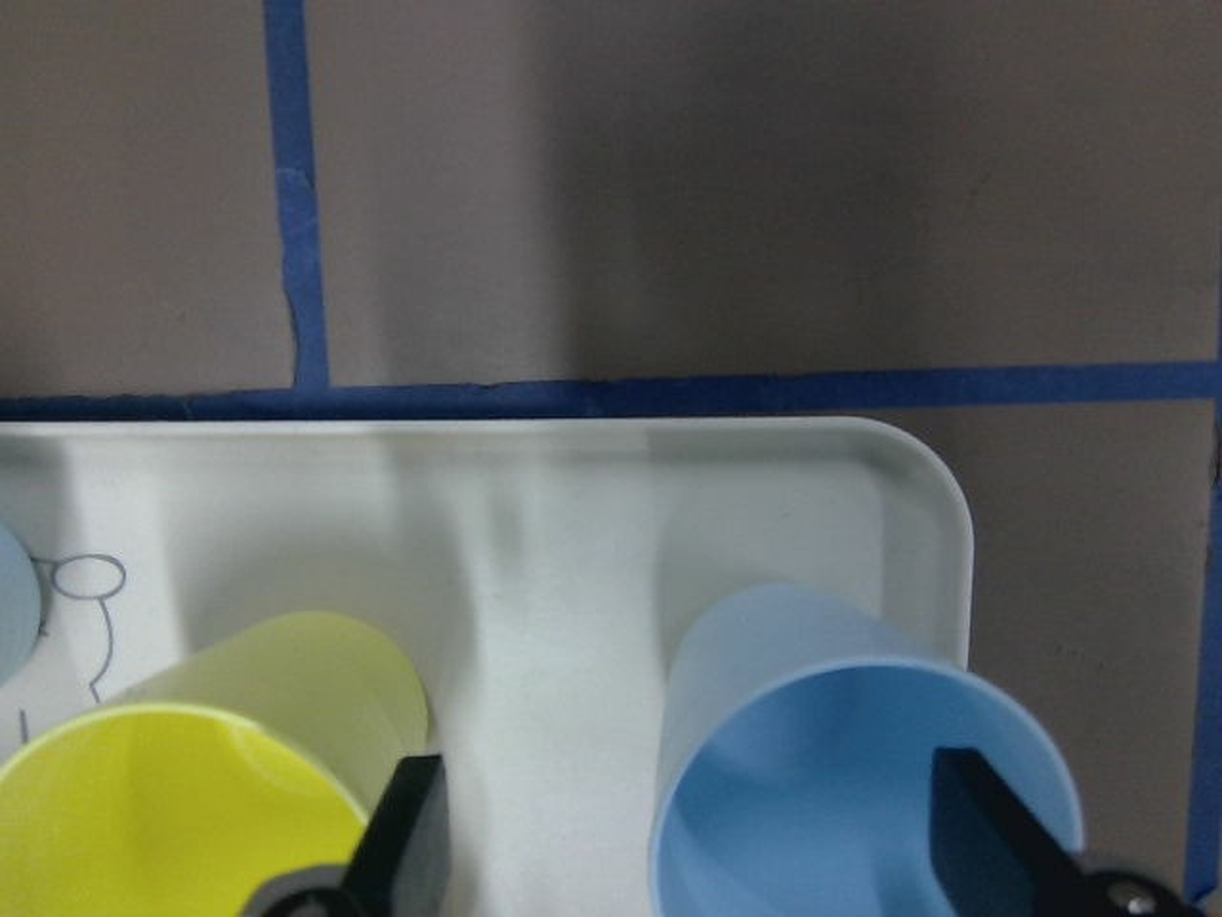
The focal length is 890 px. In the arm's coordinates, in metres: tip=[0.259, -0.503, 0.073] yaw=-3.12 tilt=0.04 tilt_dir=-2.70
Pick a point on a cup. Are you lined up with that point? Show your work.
Cup: at (808, 717)
Going straight down, the gripper lands at: (682, 768)
Offset right in the picture ≈ 0.040 m
Offset up in the picture ≈ -0.019 m, ignoring height (the point only appears above the landing spot because of the viewpoint)
Picture right, in the arm's axes = (cos(yaw), sin(yaw)) = (cos(-3.12), sin(-3.12)) = (-1.000, -0.022)
Picture up, in the arm's axes = (-sin(yaw), cos(yaw)) = (0.022, -1.000)
Move = offset right · picture right + offset up · picture up = 0.040 · (-1.000, -0.022) + (-0.019) · (0.022, -1.000) = (-0.040, 0.018) m
Target = tip + move = (0.259, -0.503) + (-0.040, 0.018) = (0.219, -0.485) m
Length of the move = √((-0.040)² + 0.018²) = 0.044 m
Lined up (within 0.02 m)? 0.044 ≥ 0.02, so no
